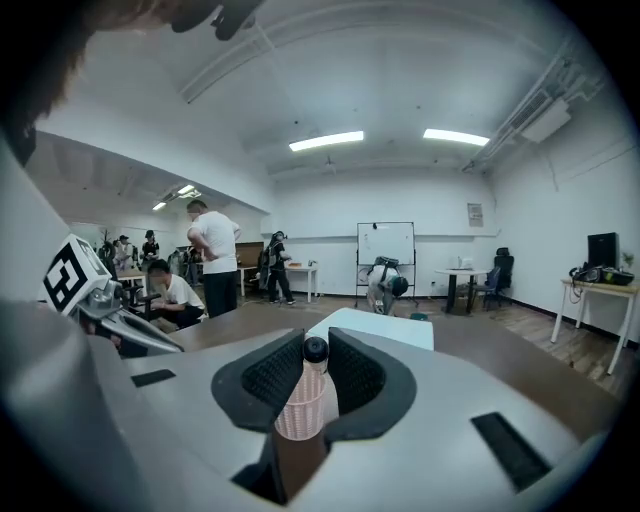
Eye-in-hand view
Depth difference? the surface at column 361, row 276 vs. the surface at column 250, row 316. Use a full sentence. -> In this image, the surface at column 361, row 276 is behind the surface at column 250, row 316 by roughly 2.57 m.
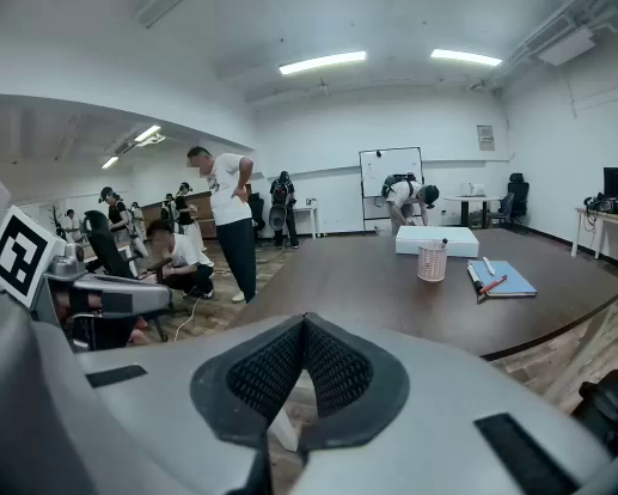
Depth difference? the surface at column 205, row 214 vs. the surface at column 409, row 80. Use a full sentence. -> In this image, the surface at column 205, row 214 is behind the surface at column 409, row 80 by roughly 1.99 m.
